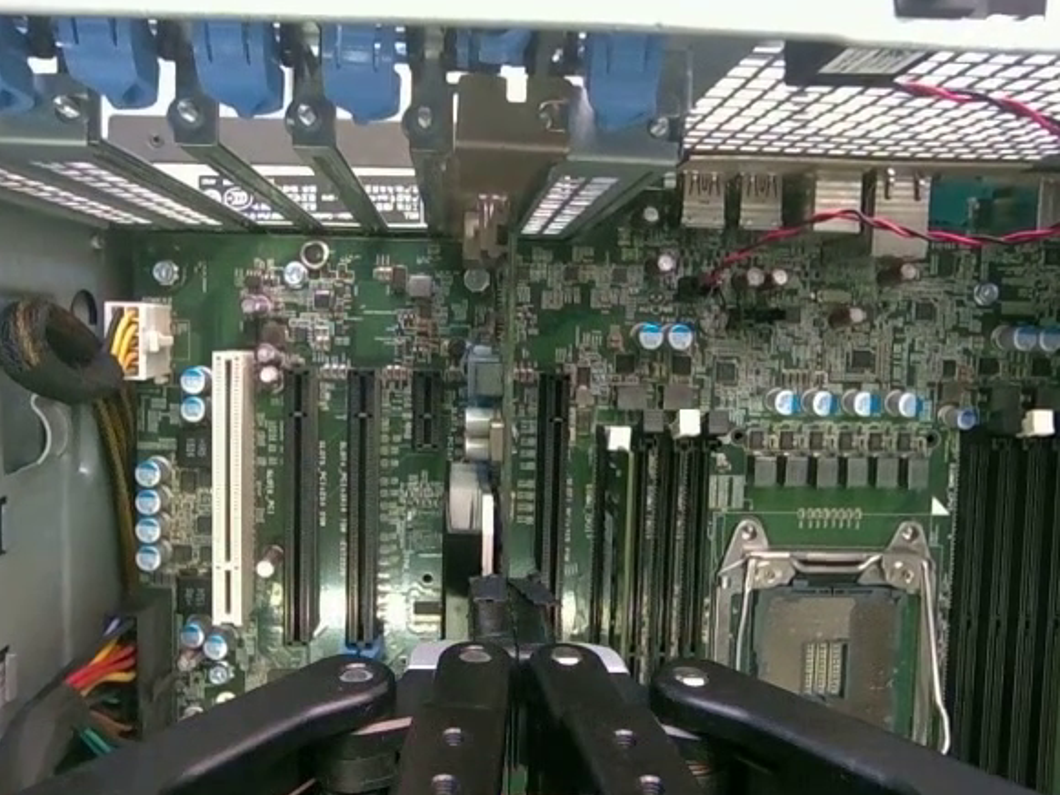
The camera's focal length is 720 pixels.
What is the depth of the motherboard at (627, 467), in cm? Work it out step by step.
Real size ≈ 29.7 cm
Endpoints: (140, 431), (1031, 498)
Apparent size = √((1031 - 140)² + (498 - 431)²) = 894 px
Depth = focal length × real size / apparent size = 720 × 29.7 / 894 = 23.9 cm
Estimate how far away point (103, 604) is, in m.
0.227
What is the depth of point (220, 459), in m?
0.222
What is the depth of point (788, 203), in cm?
22.2
